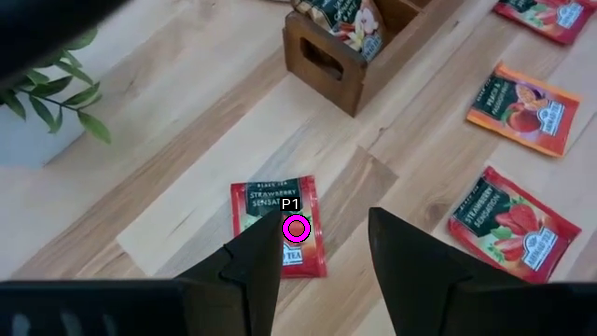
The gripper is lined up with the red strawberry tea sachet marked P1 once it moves 1 centimeter left and 6 centimeters down.
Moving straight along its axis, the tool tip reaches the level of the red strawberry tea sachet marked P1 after 10 centimeters.
